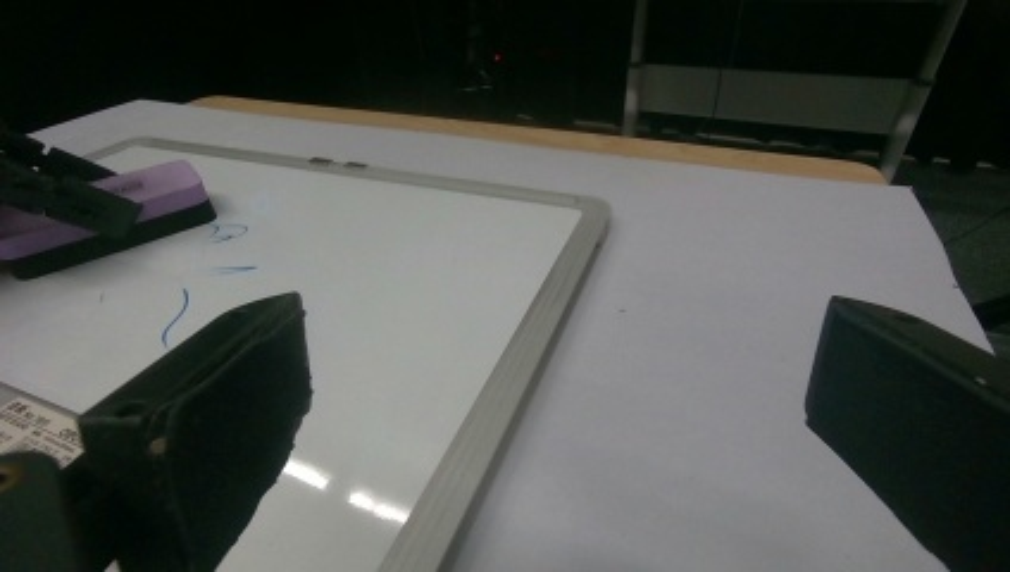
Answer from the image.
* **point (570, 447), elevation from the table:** 0.0 cm
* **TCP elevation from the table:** 9.3 cm
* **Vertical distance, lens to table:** 16.4 cm
